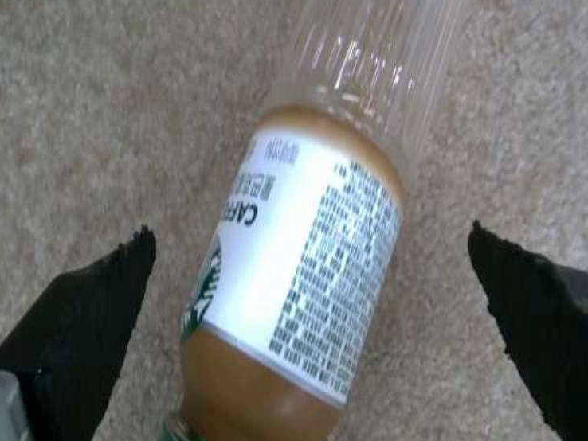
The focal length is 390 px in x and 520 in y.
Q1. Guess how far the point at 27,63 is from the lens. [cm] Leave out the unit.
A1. 17.9

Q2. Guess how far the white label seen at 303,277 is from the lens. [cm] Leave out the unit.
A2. 9.8

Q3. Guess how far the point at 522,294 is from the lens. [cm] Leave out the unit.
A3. 10.0

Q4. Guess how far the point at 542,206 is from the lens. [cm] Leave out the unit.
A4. 15.0

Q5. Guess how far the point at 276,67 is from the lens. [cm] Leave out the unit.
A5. 17.0

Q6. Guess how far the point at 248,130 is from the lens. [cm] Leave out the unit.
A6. 16.5

